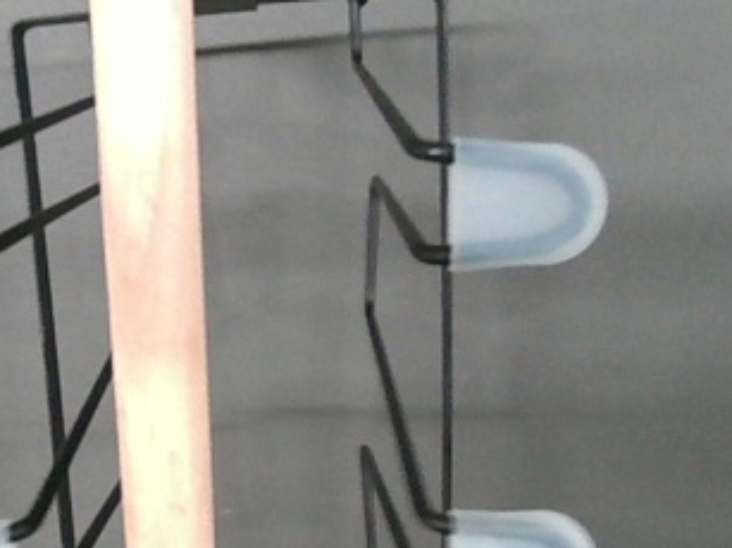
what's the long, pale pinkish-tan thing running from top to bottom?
it looks like a flat strip or stick, possibly made of wood.
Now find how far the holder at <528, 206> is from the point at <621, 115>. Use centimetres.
22.7 cm
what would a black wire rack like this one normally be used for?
it's normally used for holding or organizing things.
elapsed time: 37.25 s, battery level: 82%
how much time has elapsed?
37.25 seconds have elapsed.
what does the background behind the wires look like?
a plain grey surface
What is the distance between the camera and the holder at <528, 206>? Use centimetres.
14.6 cm
